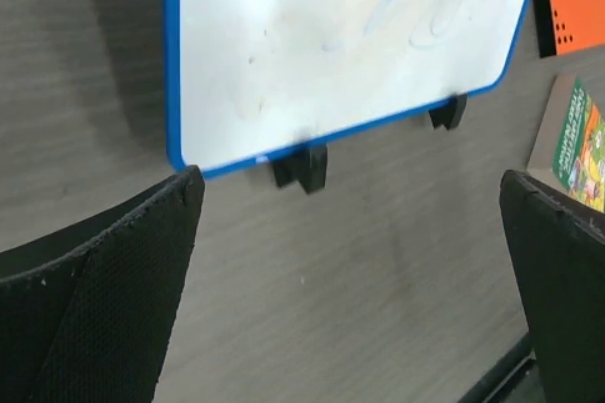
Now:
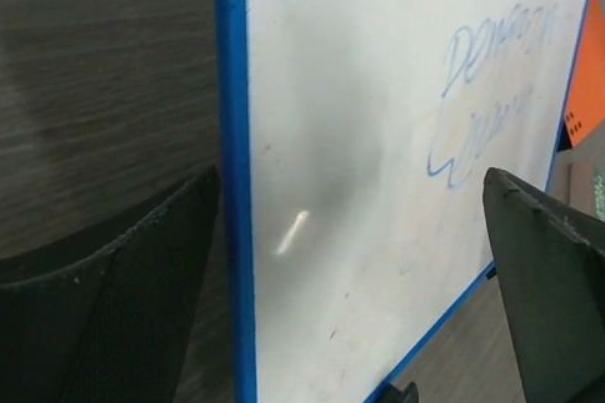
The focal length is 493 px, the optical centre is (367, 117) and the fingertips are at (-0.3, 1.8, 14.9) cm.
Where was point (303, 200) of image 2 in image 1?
out of view
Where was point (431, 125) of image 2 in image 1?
out of view
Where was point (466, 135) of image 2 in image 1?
out of view
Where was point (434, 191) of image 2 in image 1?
out of view
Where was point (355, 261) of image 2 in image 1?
[273, 10]
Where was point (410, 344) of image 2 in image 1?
[335, 125]
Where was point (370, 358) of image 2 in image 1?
[290, 110]
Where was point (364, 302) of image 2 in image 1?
[283, 50]
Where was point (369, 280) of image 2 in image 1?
[288, 33]
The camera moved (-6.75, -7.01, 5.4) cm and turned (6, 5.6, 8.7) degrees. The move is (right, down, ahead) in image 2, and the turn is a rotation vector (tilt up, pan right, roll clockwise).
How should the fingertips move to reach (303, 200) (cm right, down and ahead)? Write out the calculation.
Same point in image 1: out of view, so can't triangulate
Depth by eye ≈ 14.7 cm
Right of the camera = (x − centre x) × depth / focal length = (303 − 367) × 14.7 / 493 = -1.9 cm
Down from the camera = (y − centre y) × depth / focal length = (200 − 117) × 14.7 / 493 = 2.5 cm
Offset = (right, down, depth) − fingertips = (-1.9, 2.5, 14.7) − (-0.3, 1.8, 14.9) = (-1.6, 0.7, -0.2) cm
Between the fingers? yes
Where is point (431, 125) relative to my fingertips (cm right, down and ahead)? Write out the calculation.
Same point in image 1: out of view, so can't triangulate
Depth by eye ≈ 20.2 cm
Right of the camera = (x − centre x) × depth / focal length = (431 − 367) × 20.2 / 493 = 2.6 cm
Down from the camera = (y − centre y) × depth / focal length = (125 − 117) × 20.2 / 493 = 0.3 cm
Offset = (right, down, depth) − fingertips = (2.6, 0.3, 20.2) − (-0.3, 1.8, 14.9) = (2.9, -1.5, 5.3) cm
Between the fingers? no
